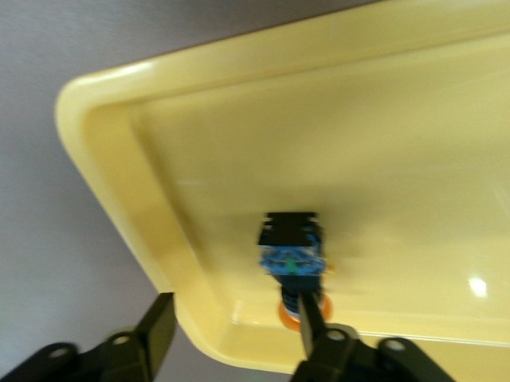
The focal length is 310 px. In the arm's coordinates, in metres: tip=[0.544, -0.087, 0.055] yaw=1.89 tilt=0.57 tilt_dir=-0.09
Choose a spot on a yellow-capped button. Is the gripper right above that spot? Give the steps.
Yellow-capped button: at (292, 253)
Spot straight below the gripper: (260, 230)
Offset right in the image ≈ 0.025 m
Offset up in the image ≈ 0.014 m, after correcting for the viewing angle (in raw pixels, the point is below the landing spot)
Image right, in the arm's axes = (cos(yaw), sin(yaw)) = (cos(1.89), sin(1.89)) = (-0.314, 0.949)
Image up, in the arm's axes = (-sin(yaw), cos(yaw)) = (-0.949, -0.314)
Move = offset right × image right + offset up × image up = 0.025 × (-0.314, 0.949) + 0.014 × (-0.949, -0.314) = (-0.021, 0.019) m
Goal = tip + move = (0.544, -0.087) + (-0.021, 0.019) = (0.523, -0.068) m
Distance to move = √((-0.021)² + 0.019²) = 0.028 m
Lined up (within 0.02 m)? 0.028 ≥ 0.02, so no
